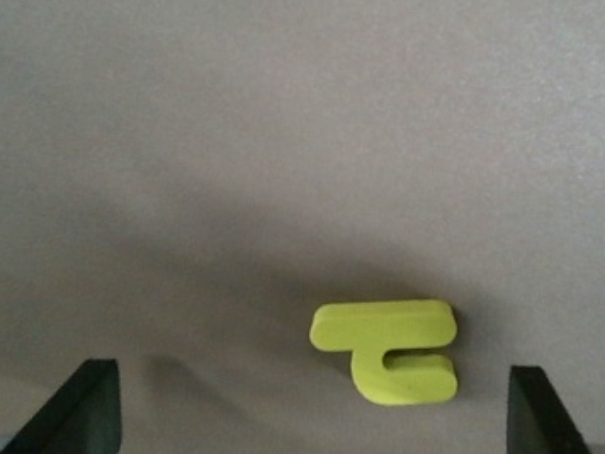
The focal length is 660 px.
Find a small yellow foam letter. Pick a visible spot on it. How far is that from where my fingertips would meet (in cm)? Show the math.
Where the fingertips would meet: pixel (315, 397), depth: about 16.4 cm
Small yellow foam letter: pixel (369, 329), depth: about 15.2 cm
Ahead = object depth - fingertip depth = 15.2 - 16.4 = -1.2 cm
Right of the fingertips: about 1.3 cm
Down from the fingertips: about -2.1 cm
Distance = sqrt(ahead^2 + right^2 + down^2) = sqrt((-1.2)^2 + 1.3^2 + (-2.1)^2) = 2.7 cm
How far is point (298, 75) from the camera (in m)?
0.148
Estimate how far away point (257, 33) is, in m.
0.146
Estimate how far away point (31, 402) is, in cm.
16.0
